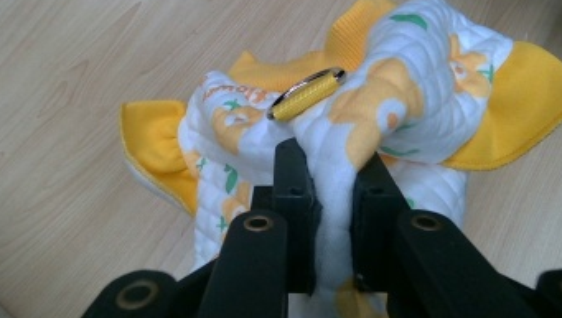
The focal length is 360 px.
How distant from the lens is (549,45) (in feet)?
0.952

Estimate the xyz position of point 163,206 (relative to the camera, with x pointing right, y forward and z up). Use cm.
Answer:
(-8.7, 26.9, -3.5)

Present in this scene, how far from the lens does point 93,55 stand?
0.308 meters

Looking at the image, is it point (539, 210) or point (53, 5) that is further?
point (53, 5)

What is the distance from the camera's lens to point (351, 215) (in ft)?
0.279

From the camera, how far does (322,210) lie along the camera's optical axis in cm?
8.6

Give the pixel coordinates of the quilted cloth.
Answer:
(398, 106)

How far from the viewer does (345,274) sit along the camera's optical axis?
0.084 meters

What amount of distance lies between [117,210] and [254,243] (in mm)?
236

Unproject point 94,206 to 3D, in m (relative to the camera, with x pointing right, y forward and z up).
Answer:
(-0.140, 0.272, -0.036)

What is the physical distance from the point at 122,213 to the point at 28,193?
78mm

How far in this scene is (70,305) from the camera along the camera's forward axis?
254mm

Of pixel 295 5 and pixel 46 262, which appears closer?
pixel 46 262

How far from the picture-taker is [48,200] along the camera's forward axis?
27.5cm

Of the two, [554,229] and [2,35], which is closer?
[554,229]

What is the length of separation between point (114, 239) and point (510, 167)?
298 mm

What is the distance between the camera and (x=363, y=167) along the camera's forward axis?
0.287 feet

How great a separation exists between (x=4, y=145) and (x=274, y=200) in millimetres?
306
